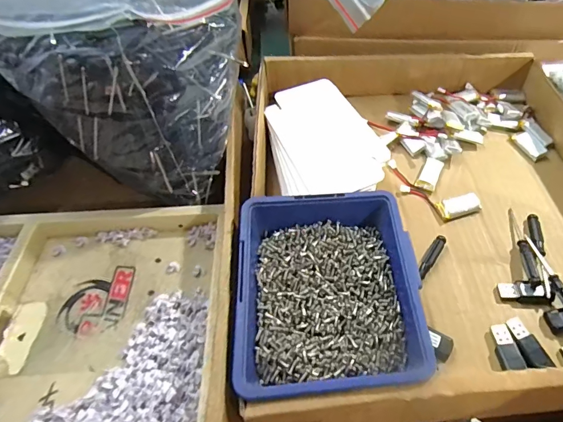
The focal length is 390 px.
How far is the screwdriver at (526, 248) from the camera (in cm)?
35.3
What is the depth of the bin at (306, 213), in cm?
28.8
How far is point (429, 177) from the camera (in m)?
0.404
